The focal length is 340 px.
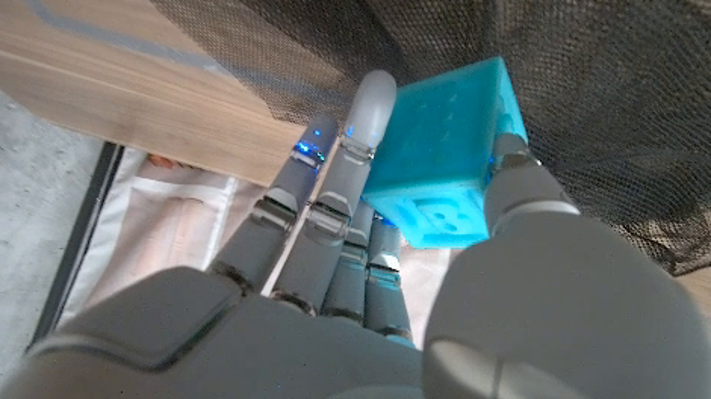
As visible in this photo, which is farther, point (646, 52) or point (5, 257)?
point (5, 257)

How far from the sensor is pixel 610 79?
0.219m

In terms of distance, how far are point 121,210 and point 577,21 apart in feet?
2.107

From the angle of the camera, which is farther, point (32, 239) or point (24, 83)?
point (32, 239)

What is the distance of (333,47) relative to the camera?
0.269m

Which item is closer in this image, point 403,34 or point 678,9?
point 678,9

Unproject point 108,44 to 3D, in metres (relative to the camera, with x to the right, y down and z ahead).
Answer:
(-0.239, -0.136, 0.347)

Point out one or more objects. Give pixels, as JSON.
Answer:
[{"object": "bright turquoise square-sided plastic cup", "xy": [445, 147]}]

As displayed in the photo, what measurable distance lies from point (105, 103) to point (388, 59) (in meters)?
0.401

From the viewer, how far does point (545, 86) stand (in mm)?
235

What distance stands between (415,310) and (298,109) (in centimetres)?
32.7

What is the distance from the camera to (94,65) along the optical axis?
38.7 centimetres

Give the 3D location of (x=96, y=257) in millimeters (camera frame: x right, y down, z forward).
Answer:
(-419, 89, 543)

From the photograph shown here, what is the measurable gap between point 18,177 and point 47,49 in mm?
295

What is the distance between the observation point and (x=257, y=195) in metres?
0.574

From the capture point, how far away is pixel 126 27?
0.318 meters

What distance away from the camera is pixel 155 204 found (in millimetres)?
570

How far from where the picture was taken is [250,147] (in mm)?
454
